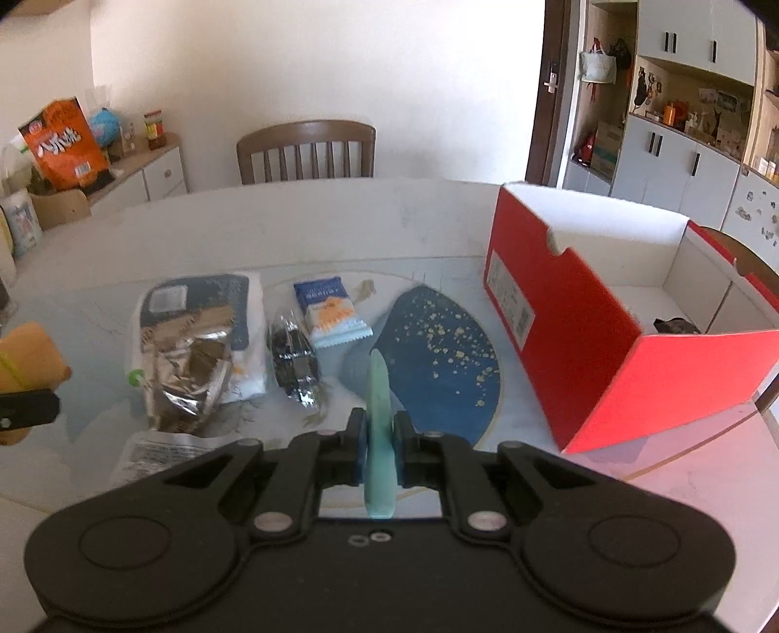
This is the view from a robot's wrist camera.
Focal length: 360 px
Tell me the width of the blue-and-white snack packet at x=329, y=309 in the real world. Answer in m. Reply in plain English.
The true width of the blue-and-white snack packet at x=329, y=309 is 0.042 meters.

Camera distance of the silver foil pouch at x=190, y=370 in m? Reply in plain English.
The image puts the silver foil pouch at x=190, y=370 at a depth of 0.202 meters.

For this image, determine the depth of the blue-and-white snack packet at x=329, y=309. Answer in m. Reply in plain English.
The camera is separated from the blue-and-white snack packet at x=329, y=309 by 0.300 meters.

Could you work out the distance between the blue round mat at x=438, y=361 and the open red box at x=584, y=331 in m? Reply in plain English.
A string stretched from the blue round mat at x=438, y=361 to the open red box at x=584, y=331 would measure 0.119 meters.

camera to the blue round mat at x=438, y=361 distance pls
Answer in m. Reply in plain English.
Relative to the camera, the blue round mat at x=438, y=361 sits at a depth of 0.280 meters.

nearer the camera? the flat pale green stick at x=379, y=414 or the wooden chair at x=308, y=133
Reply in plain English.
For the flat pale green stick at x=379, y=414 versus the wooden chair at x=308, y=133, closer to the camera is the flat pale green stick.

